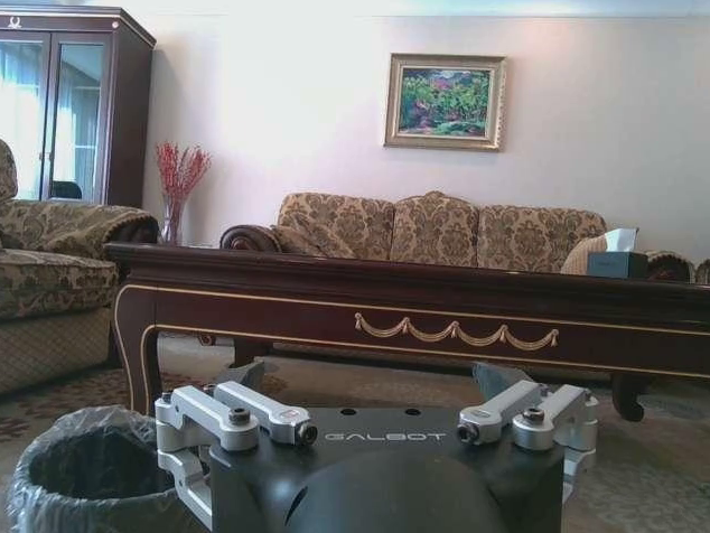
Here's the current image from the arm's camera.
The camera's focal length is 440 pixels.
Along the camera's depth axis, how much farther is pixel x=352, y=54 than pixel x=27, y=241, in m? Leave out the unit.
Answer: 1.42
Pixel x=654, y=503 or pixel x=542, y=188, farther from camera?
Answer: pixel x=542, y=188
Say the depth of pixel x=28, y=401. [m] Leave out the unit.
Answer: 1.31
Which is the closer of the two, pixel x=80, y=328 or pixel x=564, y=250?
Answer: pixel x=80, y=328
